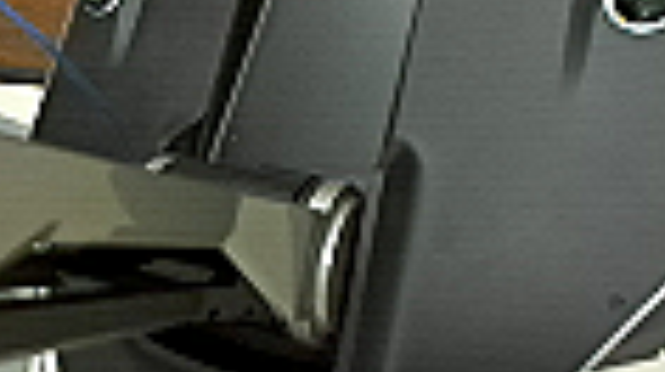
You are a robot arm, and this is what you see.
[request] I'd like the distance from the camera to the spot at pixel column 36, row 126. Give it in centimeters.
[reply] approx. 56.7 centimeters
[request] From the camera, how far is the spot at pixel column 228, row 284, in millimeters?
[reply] approx. 298 millimeters
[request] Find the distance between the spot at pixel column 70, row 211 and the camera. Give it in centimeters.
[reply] approx. 17.6 centimeters
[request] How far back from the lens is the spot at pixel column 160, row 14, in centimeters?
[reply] approx. 54.5 centimeters
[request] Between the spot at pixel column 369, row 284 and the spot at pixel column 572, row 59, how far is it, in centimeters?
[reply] approx. 23.9 centimeters
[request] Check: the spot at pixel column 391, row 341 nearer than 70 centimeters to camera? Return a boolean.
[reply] true
